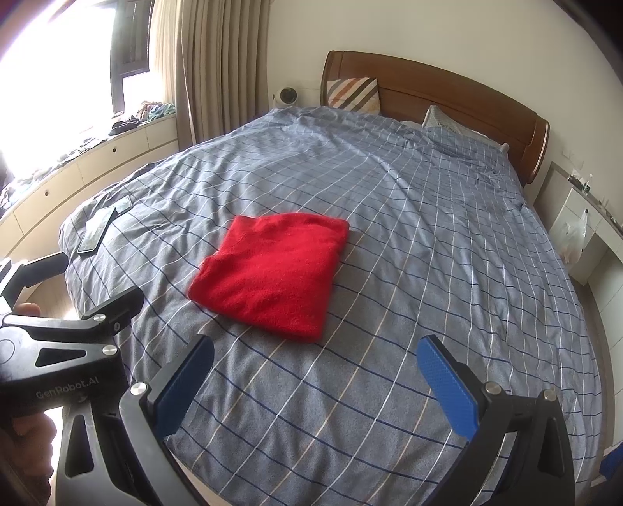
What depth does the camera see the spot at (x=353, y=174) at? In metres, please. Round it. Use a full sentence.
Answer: The spot at (x=353, y=174) appears at a camera distance of 0.69 metres.
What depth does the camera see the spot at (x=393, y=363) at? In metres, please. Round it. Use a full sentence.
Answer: The spot at (x=393, y=363) appears at a camera distance of 0.28 metres.
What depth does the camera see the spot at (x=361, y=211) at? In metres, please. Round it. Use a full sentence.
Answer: The spot at (x=361, y=211) appears at a camera distance of 0.53 metres.
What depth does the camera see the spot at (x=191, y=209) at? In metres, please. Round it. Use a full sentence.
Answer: The spot at (x=191, y=209) appears at a camera distance of 0.49 metres.
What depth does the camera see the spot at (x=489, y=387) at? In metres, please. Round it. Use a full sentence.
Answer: The spot at (x=489, y=387) appears at a camera distance of 0.06 metres.
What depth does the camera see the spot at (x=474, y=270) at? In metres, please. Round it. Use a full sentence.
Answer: The spot at (x=474, y=270) appears at a camera distance of 0.42 metres.
